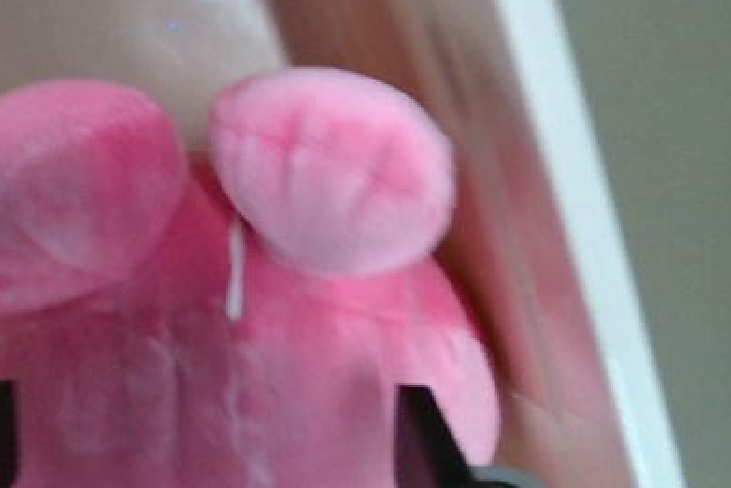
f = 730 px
Prompt: How far forward of the tool tip is the toy, along the tool axis?
Response: 0.5 inches

Prompt: Self-check: in my camera frame, up or down to aim at the toy?
Response: Up

